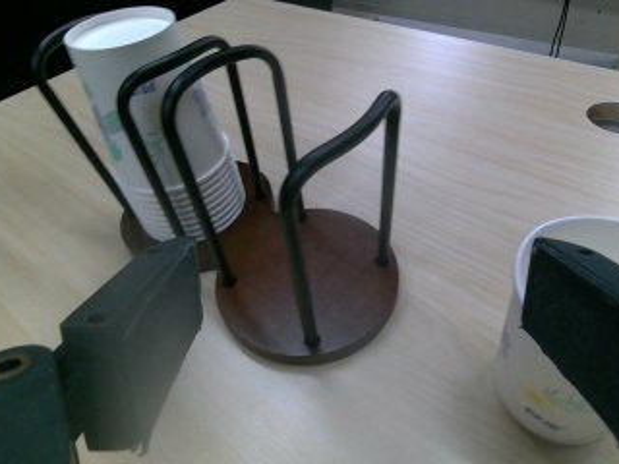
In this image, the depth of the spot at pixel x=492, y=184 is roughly 296 mm.
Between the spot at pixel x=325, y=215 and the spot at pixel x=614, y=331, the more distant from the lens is the spot at pixel x=325, y=215.
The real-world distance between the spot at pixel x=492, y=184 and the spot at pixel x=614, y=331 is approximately 248 mm.
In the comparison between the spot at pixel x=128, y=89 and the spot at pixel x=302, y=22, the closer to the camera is the spot at pixel x=128, y=89.
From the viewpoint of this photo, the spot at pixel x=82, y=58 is 198 mm away.
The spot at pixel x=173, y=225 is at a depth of 244 mm.
